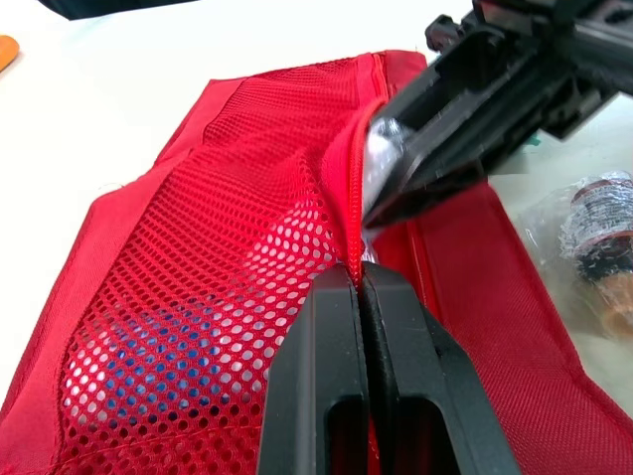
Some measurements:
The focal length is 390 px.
proximity winner pixel 180,210 vs pixel 549,431	pixel 549,431
proximity winner pixel 137,218 vs pixel 205,255	pixel 205,255
the pouch near 198,248 observed depth	14.0 cm
camera range to pixel 381,55	23.9 cm
depth to pixel 197,226	15.0 cm
pixel 36,321 depth estimate	15.5 cm
estimated 3D distance, pixel 381,55 to the pouch near 198,248	17.3 cm
distance from pixel 137,218 to pixel 205,255	4.3 cm
